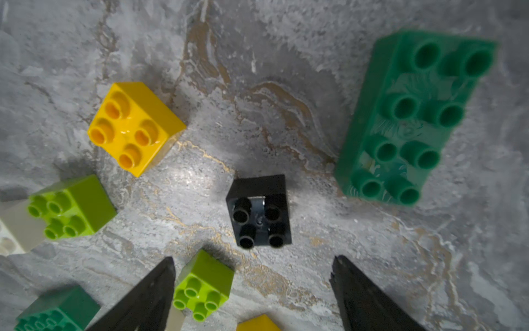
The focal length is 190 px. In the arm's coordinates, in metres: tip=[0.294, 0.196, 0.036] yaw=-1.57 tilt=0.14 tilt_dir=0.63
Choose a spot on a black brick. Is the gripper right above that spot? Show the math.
Black brick: pixel (259, 211)
Going straight down, the gripper lands at: (259, 250)
Offset right in the image ≈ 0.000 m
Offset up in the image ≈ 0.025 m
Image right, in the arm's axes = (cos(yaw), sin(yaw)) = (cos(-1.57), sin(-1.57)) = (0.001, -1.000)
Image up, in the arm's axes = (-sin(yaw), cos(yaw)) = (1.000, 0.001)
Move = offset right × image right + offset up × image up = 0.000 × (0.001, -1.000) + 0.025 × (1.000, 0.001) = (0.025, 0.000) m
New position = tip + move = (0.294, 0.196) + (0.025, 0.000) = (0.319, 0.196) m
Distance to move = √(0.025² + 0.000²) = 0.025 m
Lined up (within 0.02 m)? 0.025 ≥ 0.02, so no
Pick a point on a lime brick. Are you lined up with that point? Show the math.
Lime brick: pixel (203, 283)
Going straight down, the gripper lands at: (259, 250)
Offset right in the image ≈ -0.037 m
Offset up in the image ≈ -0.032 m
Image right, in the arm's axes = (cos(yaw), sin(yaw)) = (cos(-1.57), sin(-1.57)) = (0.001, -1.000)
Image up, in the arm's axes = (-sin(yaw), cos(yaw)) = (1.000, 0.001)
Move = offset right × image right + offset up × image up = -0.037 × (0.001, -1.000) + (-0.032) × (1.000, 0.001) = (-0.032, 0.037) m
New position = tip + move = (0.294, 0.196) + (-0.032, 0.037) = (0.262, 0.233) m
Distance to move = √((-0.032)² + 0.037²) = 0.049 m
Lined up (within 0.02 m)? 0.049 ≥ 0.02, so no
